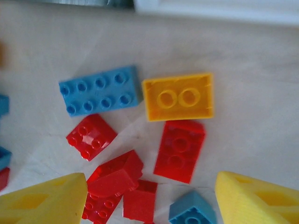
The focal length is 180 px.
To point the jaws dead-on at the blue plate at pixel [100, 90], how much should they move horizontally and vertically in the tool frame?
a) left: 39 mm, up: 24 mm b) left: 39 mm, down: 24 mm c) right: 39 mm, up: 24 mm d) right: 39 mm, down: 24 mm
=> a) left: 39 mm, up: 24 mm
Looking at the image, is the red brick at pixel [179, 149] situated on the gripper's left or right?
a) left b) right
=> b) right
